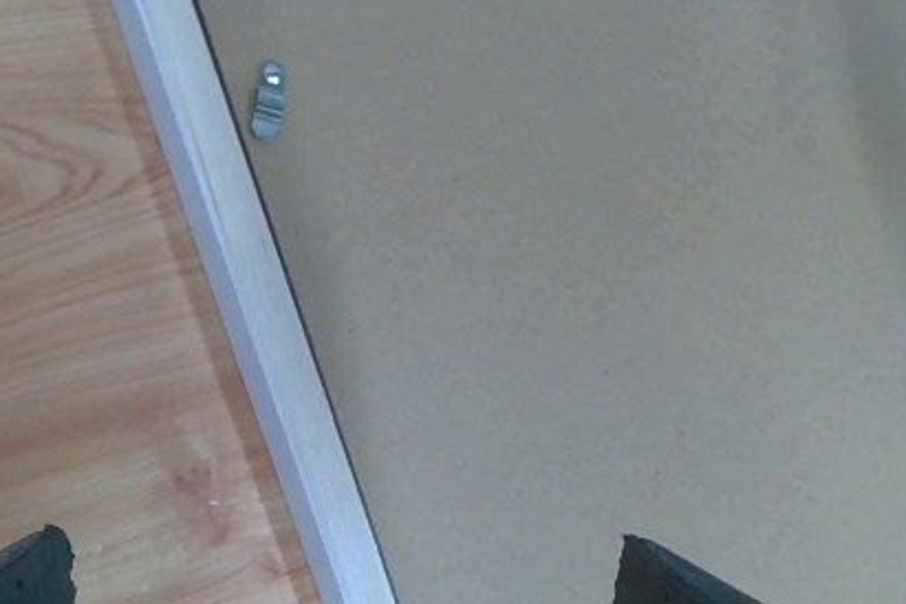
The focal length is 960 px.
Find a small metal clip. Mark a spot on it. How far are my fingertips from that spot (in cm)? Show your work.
Where the fingertips would meet: pixel (339, 556), depth ≈ 14.9 cm
Small metal clip: pixel (270, 95), depth ≈ 27.2 cm
Forward = object depth − fingertip depth = 27.2 − 14.9 = 12.3 cm
Right of the fingertips ≈ -2.1 cm
Down from the fingertips ≈ -11.7 cm
Straight-line distance = √(forward² + right² + down²) = √(12.3² + (-2.1)² + (-11.7)²) = 17.1 cm
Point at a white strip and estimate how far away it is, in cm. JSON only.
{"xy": [327, 534], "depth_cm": 27.8}
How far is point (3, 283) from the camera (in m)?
0.252
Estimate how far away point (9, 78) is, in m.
0.251
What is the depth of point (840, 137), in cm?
37.4
